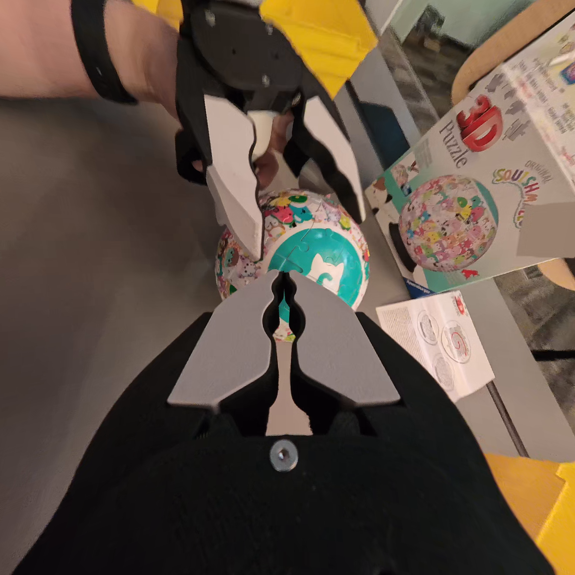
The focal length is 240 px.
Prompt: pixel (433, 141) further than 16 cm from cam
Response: yep

